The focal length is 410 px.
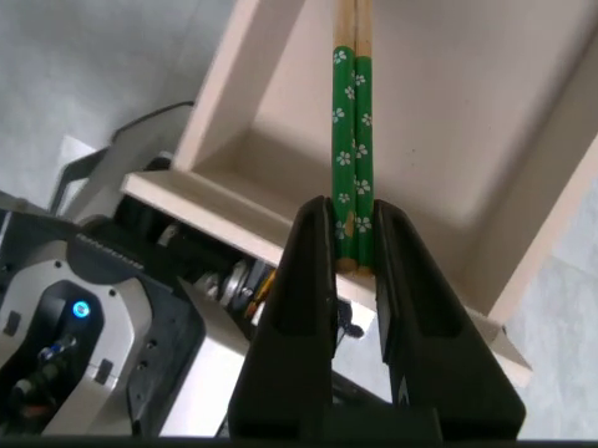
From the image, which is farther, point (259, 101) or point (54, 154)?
point (54, 154)

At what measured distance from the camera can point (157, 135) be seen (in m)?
0.702

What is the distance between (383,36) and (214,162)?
0.243 meters

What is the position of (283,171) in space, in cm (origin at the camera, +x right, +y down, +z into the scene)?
(-2.0, -6.7, 52.2)

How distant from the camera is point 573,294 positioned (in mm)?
810

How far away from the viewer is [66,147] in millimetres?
974

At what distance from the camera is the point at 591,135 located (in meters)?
0.332

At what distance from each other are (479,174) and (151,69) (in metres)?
0.722

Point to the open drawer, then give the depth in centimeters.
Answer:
(491, 118), 46.5 centimeters

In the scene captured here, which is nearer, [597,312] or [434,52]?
[434,52]

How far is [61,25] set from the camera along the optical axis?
90.6cm

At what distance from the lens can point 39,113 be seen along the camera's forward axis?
96.4cm

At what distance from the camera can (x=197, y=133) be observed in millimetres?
383

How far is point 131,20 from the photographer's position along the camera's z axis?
0.873 m

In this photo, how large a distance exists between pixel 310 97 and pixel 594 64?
299 millimetres

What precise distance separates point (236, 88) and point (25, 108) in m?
0.811

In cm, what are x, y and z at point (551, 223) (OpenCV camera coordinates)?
(21.9, -0.1, 34.3)

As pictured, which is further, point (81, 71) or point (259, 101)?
point (81, 71)
